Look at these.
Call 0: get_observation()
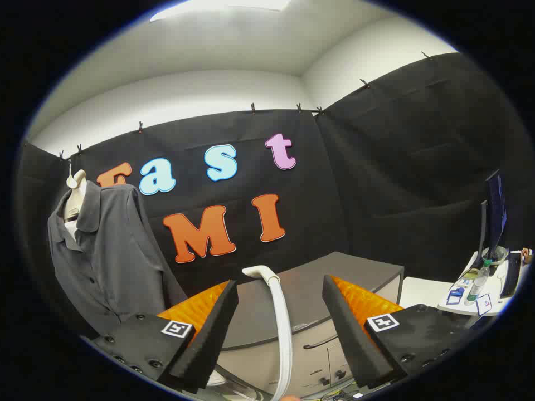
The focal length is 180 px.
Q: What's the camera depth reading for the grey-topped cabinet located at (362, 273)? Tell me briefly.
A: It's roughly 40.2 centimeters from the lens.
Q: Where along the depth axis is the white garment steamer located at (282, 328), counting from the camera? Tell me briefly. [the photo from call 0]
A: About 25.3 centimeters from the camera.
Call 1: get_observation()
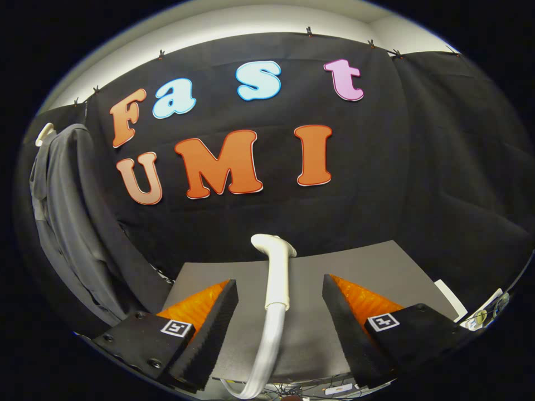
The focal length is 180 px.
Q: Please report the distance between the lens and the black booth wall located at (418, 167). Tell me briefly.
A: 72.8 centimeters.
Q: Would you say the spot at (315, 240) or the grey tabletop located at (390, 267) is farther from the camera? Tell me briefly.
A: I think the spot at (315, 240).
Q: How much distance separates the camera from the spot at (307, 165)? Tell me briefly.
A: About 84.0 centimeters from the camera.
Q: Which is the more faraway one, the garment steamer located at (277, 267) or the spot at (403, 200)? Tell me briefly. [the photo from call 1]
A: That's the spot at (403, 200).
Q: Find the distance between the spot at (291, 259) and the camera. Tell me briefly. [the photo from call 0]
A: 116.9 centimeters or so.
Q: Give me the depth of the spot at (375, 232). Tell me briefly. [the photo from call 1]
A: 97.5 centimeters from the camera.
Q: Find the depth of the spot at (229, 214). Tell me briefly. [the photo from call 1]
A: It's 92.7 centimeters away.
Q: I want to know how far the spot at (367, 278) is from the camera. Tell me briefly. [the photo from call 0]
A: It's 36.4 centimeters away.
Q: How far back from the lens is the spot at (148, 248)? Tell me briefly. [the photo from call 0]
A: 32.4 centimeters, roughly.
